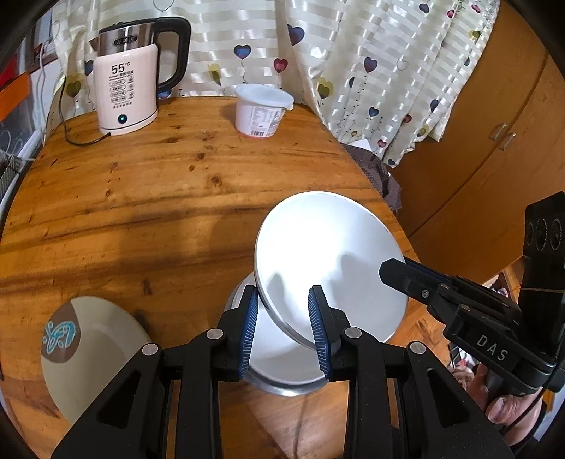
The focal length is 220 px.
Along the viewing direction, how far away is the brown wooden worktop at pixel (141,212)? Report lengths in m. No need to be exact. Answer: 0.25 metres.
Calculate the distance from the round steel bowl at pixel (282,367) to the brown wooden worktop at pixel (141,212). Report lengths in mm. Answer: That's roughly 254 millimetres.
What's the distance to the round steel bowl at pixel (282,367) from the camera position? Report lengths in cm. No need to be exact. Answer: I'd estimate 15 centimetres.
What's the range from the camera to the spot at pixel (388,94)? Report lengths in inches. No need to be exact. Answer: About 26 inches.
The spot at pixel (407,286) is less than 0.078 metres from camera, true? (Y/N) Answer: N
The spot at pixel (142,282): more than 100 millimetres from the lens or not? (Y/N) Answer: Y
